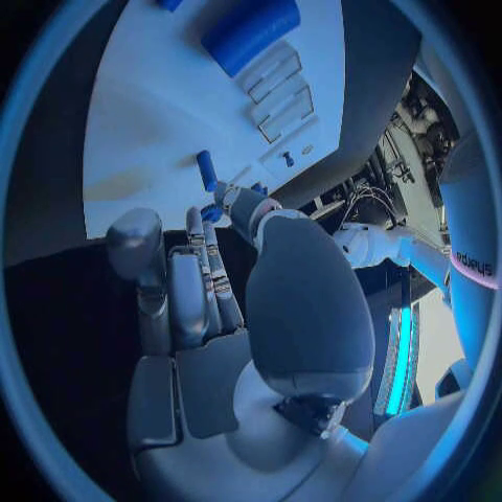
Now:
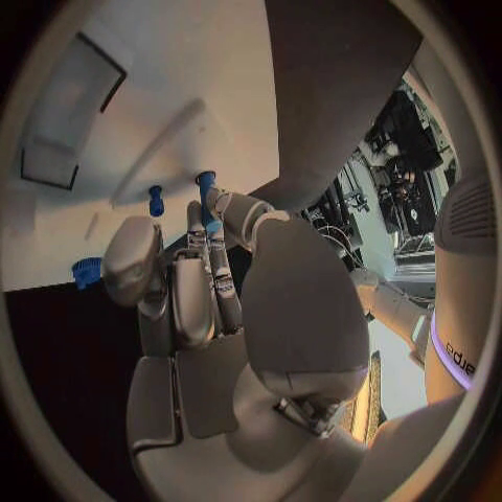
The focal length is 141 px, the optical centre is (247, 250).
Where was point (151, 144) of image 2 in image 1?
[294, 131]
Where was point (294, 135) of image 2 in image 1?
[348, 125]
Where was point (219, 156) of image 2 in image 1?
[314, 138]
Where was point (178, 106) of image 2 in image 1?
[308, 117]
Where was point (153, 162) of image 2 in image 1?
[291, 139]
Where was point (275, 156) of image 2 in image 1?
[337, 137]
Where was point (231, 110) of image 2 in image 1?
[324, 118]
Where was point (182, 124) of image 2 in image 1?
[307, 124]
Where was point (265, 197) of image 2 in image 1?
[327, 163]
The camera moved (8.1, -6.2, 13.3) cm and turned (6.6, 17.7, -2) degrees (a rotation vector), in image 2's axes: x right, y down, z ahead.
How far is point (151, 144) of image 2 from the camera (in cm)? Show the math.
Match in image 1: (294, 131)
Lens distortion: too large to triangulate
Depth ≈ 7.3 cm
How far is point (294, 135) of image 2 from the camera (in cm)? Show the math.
Match in image 1: (348, 125)
Lens distortion: too large to triangulate
Depth ≈ 13.5 cm
